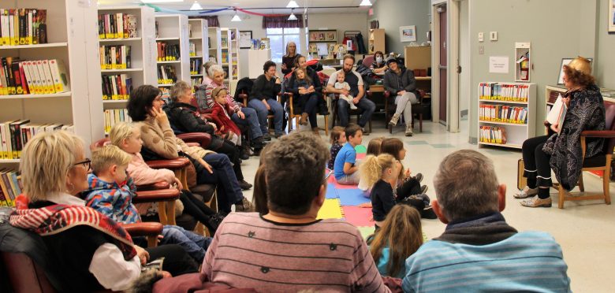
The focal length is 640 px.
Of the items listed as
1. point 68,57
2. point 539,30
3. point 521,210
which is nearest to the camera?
point 68,57

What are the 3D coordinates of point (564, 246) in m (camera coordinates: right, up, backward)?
(1.81, -0.70, -4.53)

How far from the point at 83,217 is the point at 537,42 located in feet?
23.2

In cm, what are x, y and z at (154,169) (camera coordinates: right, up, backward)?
(-97, -15, -407)

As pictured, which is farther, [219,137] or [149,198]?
[219,137]

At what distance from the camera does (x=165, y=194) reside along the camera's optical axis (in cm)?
364

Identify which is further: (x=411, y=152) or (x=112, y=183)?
(x=411, y=152)

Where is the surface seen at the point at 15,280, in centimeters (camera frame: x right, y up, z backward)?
(-99, -45, -219)

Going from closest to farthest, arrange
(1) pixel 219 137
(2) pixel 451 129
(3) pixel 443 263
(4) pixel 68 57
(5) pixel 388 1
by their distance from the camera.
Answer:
(3) pixel 443 263, (4) pixel 68 57, (1) pixel 219 137, (2) pixel 451 129, (5) pixel 388 1

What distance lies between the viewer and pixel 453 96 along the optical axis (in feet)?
32.9

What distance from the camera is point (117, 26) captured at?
6680 mm

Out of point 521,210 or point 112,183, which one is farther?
point 521,210

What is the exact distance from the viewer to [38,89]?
14.3 ft

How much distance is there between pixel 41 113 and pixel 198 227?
140 cm

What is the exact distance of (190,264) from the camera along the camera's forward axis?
9.65 feet

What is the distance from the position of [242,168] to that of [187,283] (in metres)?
5.78

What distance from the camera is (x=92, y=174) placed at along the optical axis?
330cm

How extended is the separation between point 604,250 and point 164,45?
20.4 ft

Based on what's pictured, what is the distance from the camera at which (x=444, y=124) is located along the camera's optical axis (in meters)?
11.1

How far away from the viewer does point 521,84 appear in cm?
812

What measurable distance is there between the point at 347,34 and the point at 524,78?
14.6 metres

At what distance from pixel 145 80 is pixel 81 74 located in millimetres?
2217

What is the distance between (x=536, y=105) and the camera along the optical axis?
8125 millimetres
